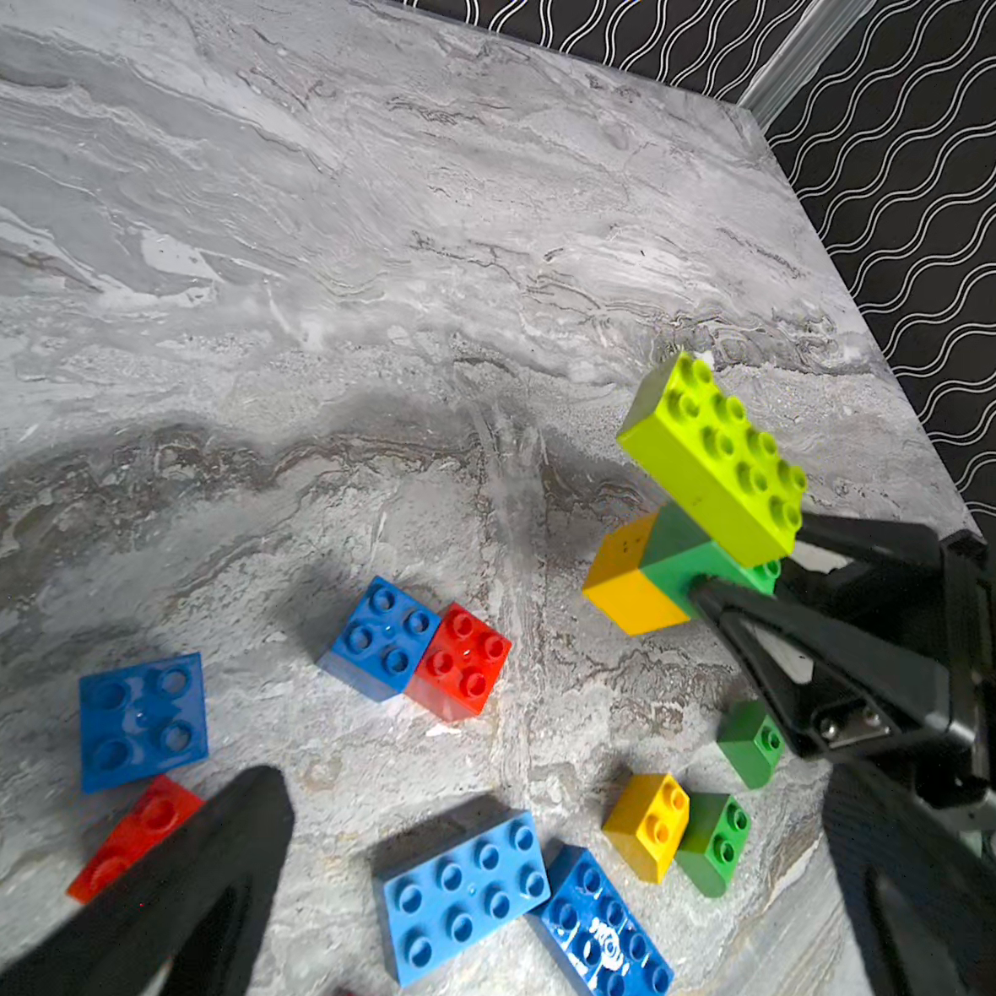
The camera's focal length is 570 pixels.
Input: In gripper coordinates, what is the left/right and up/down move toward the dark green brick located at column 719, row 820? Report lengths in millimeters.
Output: Right: 76 millimeters / down: 175 millimeters.
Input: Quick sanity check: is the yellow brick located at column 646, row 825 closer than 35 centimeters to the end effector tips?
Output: Yes.
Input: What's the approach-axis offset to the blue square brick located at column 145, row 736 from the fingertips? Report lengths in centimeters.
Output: 6.0 centimeters.
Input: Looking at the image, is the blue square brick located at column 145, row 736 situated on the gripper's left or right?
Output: Left.
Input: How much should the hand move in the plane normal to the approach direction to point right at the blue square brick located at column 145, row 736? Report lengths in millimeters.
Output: Left: 128 millimeters / down: 56 millimeters.
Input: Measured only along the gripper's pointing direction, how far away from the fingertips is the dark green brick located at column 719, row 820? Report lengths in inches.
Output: 4.5 inches.
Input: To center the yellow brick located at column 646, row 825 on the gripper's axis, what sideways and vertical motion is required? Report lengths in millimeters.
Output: Right: 38 millimeters / down: 159 millimeters.
